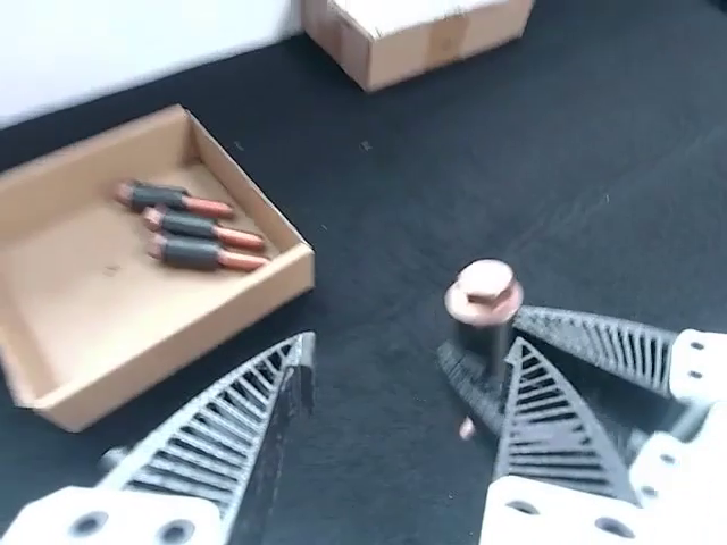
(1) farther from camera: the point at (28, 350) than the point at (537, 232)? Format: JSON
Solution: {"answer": false}
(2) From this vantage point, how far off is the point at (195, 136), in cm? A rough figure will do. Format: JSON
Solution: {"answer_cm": 38}
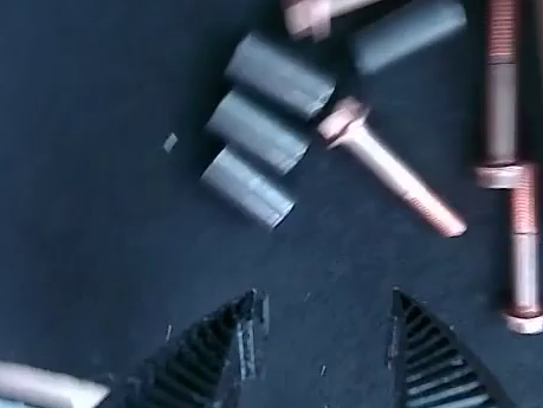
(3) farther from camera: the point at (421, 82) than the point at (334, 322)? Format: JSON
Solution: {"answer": false}
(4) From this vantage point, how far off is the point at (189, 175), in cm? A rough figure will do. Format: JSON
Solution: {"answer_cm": 22}
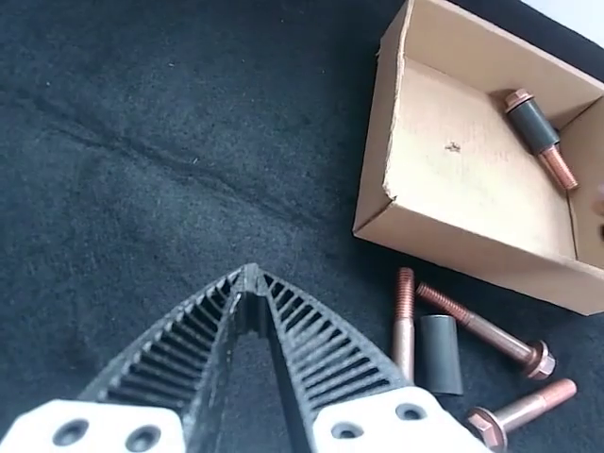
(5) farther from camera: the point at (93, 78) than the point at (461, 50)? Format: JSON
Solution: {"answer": false}
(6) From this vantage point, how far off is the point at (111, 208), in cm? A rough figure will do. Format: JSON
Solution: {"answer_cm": 21}
